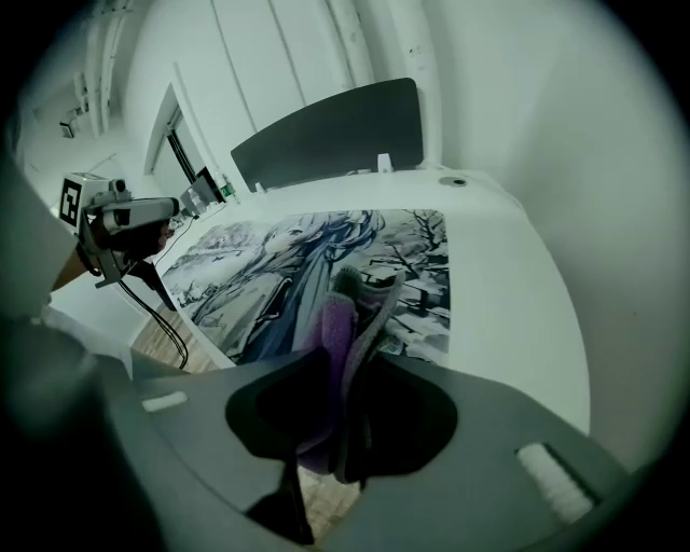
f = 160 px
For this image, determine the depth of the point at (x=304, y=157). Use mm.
Somewhere near 508 mm.
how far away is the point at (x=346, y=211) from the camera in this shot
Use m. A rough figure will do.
Looks like 0.31 m.
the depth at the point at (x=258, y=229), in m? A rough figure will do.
Approximately 0.37 m.
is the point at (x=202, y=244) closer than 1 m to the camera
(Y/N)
Y
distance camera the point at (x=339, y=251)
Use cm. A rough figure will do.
Approximately 22 cm.
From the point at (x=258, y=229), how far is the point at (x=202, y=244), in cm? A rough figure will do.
About 29 cm apart.
